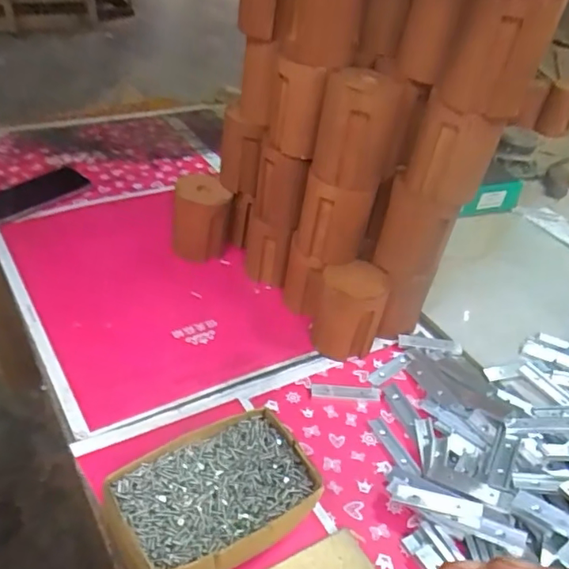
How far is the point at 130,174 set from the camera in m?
0.91

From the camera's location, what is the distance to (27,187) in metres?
0.84

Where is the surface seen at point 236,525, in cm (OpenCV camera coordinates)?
(-4.0, 20.2, 43.6)

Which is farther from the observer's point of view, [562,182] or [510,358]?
[562,182]

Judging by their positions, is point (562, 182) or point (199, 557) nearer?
point (199, 557)

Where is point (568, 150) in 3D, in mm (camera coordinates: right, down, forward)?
(574, -267, 1155)

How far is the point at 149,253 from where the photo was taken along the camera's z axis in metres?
0.77

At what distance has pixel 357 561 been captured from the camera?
46.1cm

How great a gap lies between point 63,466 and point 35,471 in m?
0.06

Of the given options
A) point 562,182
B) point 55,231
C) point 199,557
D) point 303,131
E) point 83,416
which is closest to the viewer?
point 199,557

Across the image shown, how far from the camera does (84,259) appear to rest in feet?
2.43

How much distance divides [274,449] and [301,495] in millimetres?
54

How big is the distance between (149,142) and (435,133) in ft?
1.97

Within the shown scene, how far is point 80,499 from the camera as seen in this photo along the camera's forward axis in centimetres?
112.2

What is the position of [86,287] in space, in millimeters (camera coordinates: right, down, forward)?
(-258, 5, 701)

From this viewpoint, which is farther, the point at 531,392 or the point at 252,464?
the point at 531,392

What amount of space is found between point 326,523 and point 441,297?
37.6 cm

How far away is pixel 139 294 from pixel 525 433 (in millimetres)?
478

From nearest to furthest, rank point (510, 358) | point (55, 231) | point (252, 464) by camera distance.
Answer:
point (252, 464)
point (510, 358)
point (55, 231)

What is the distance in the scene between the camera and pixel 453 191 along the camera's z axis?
572mm

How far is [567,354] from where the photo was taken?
66.7 centimetres

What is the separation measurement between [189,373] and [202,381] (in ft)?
0.06

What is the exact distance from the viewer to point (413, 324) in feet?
2.26
